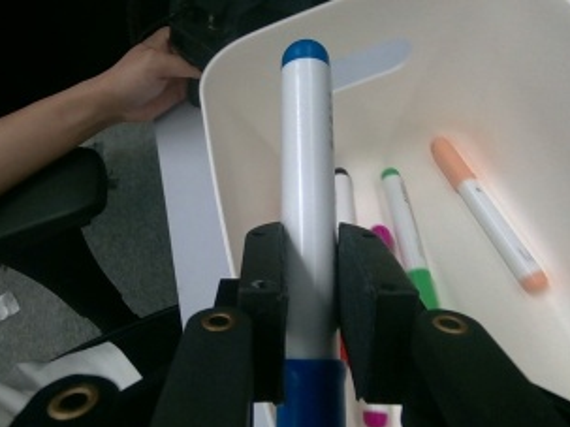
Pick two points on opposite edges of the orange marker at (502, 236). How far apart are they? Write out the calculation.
Actual size ≈ 12.9 cm
Opposite edges: (435, 142), (540, 289)
Size in pixels = √((540 - 435)² + (289 - 142)²) = 181 px
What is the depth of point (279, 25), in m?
0.232
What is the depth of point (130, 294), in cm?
114.8
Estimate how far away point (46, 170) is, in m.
0.394
